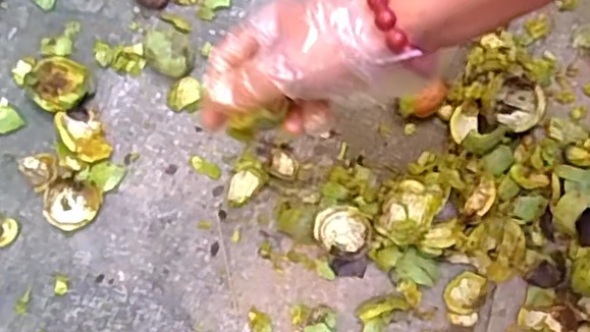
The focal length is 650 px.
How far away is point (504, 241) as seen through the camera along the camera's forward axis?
21.11 inches

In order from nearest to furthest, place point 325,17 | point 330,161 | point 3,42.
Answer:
point 325,17, point 330,161, point 3,42

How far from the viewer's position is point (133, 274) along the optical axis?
1.939ft

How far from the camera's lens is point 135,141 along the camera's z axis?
25.22 inches

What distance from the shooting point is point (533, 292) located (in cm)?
53.2

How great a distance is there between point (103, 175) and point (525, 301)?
1.289 ft

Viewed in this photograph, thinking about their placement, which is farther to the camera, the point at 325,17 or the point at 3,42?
the point at 3,42

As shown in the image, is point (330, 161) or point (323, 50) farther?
point (330, 161)

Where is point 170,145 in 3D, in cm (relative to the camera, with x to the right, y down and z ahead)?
(-11.3, -1.8, 63.7)

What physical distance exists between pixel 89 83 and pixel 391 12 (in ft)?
1.29

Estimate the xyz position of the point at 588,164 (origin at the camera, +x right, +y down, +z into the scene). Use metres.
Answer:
(0.266, -0.003, 0.560)

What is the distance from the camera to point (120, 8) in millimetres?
695

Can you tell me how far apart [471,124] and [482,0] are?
0.26 metres

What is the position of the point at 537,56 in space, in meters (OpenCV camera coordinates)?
(0.238, -0.108, 0.622)

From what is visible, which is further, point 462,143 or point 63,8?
point 63,8

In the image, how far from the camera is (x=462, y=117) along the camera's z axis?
59.2 cm

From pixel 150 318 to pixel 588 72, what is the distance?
0.47 m

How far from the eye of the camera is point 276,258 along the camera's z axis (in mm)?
581

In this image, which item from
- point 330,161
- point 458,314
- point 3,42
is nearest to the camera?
point 458,314

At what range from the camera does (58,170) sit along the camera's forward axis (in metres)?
0.62

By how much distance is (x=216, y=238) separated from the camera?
594mm

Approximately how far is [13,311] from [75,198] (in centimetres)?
10.7

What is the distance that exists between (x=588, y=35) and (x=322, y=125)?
0.36m
